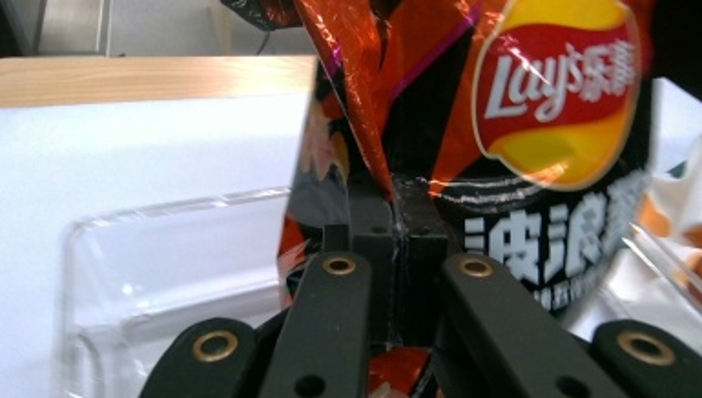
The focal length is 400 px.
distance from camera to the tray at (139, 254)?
22.6 centimeters
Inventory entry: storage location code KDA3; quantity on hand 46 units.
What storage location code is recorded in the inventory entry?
Location code KDA3
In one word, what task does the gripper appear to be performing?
Grasping
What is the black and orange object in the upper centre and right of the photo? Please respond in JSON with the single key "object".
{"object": "Lay's snack bag"}
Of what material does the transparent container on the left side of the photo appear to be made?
The transparent container appears to be made of clear plastic.
